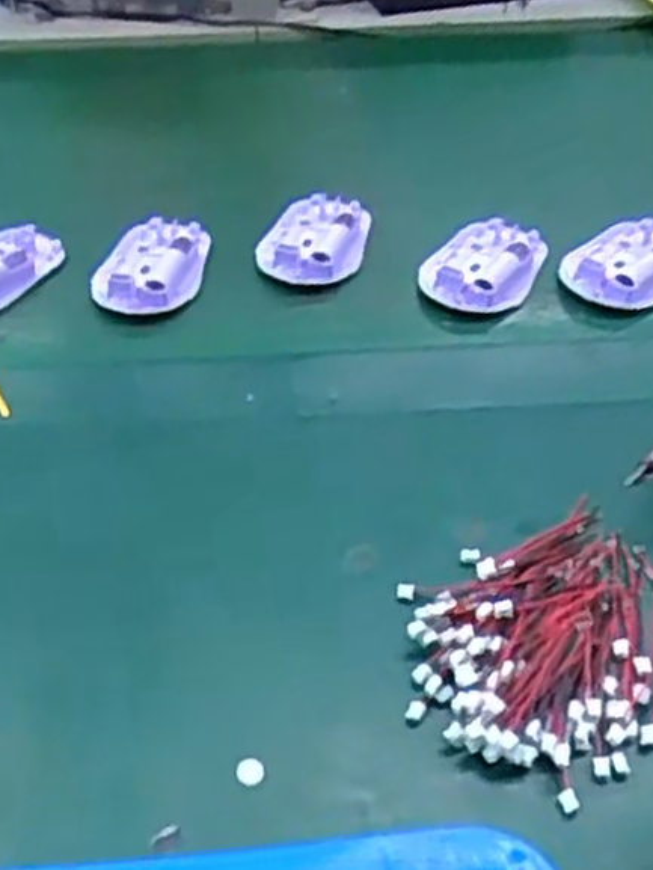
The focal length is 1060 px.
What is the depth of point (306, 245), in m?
0.66
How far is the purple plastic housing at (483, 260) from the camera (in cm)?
64.5
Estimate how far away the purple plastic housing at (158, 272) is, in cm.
65.1
